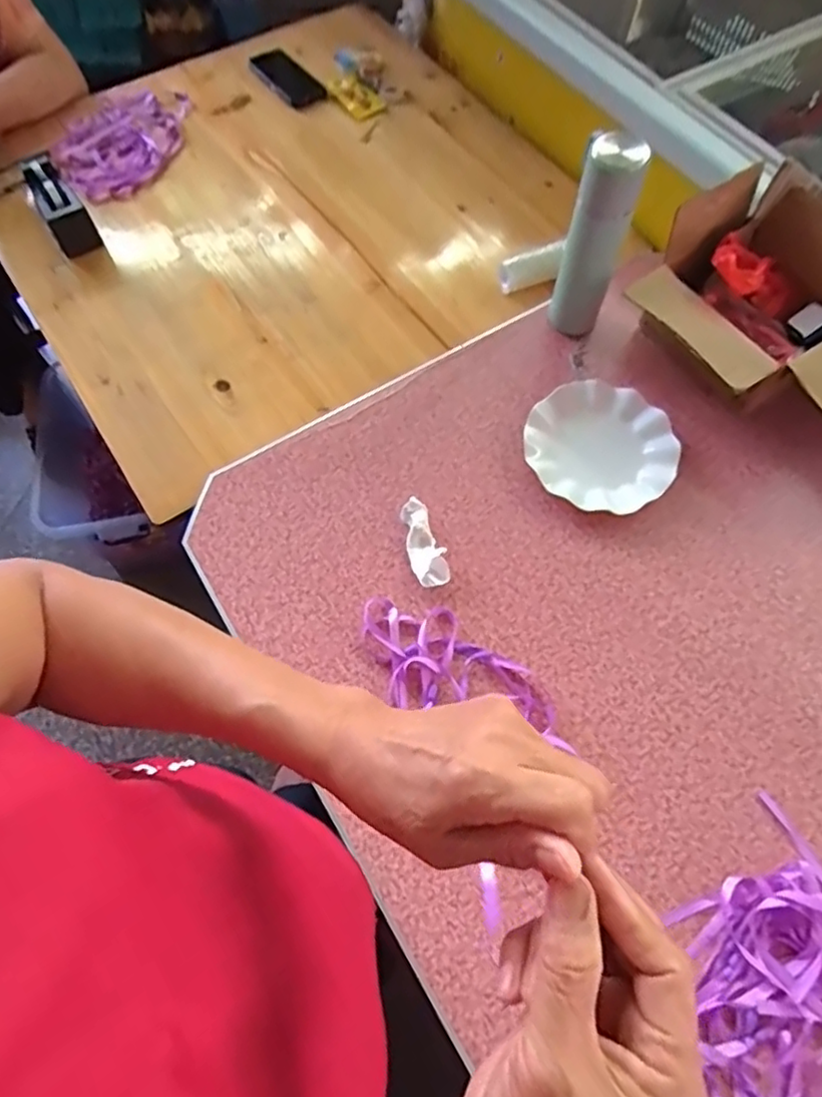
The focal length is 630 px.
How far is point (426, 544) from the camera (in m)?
0.728
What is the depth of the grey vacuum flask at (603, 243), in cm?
75.8
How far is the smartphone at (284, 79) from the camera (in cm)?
110.5
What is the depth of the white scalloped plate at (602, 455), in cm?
78.8
